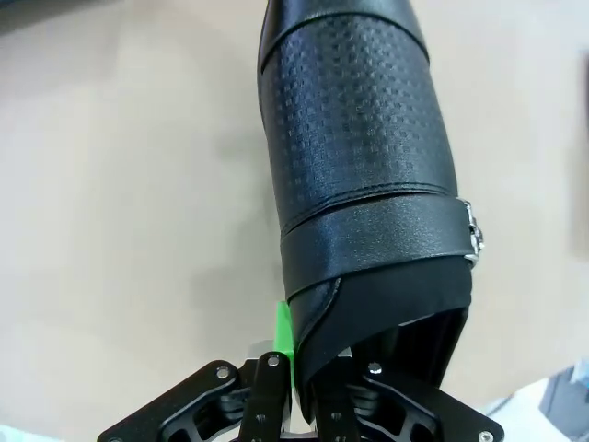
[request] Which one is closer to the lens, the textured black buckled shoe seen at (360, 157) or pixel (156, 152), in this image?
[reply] The textured black buckled shoe seen at (360, 157) is the nearer one.
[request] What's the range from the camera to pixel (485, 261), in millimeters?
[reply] 270 mm, roughly.
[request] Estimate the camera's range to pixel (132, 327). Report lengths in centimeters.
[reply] The camera is 23.2 cm from pixel (132, 327).
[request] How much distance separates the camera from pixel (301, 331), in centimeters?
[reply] Its depth is about 9.6 cm.
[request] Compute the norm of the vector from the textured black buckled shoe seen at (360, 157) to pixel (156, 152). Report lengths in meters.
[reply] Around 0.173 m.
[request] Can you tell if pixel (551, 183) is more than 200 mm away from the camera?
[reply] Yes
